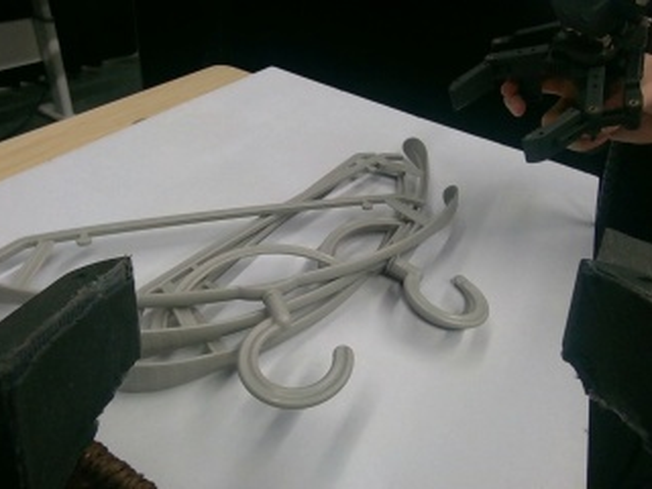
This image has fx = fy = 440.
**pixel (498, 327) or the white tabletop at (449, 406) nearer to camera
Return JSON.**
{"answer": "white tabletop at (449, 406)"}

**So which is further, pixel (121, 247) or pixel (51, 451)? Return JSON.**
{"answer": "pixel (121, 247)"}

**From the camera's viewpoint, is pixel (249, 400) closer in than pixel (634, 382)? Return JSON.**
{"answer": false}

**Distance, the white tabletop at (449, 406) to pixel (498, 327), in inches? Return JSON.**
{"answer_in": 3.7}

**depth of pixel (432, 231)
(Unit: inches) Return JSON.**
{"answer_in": 16.2}

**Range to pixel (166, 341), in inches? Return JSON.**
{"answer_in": 10.9}

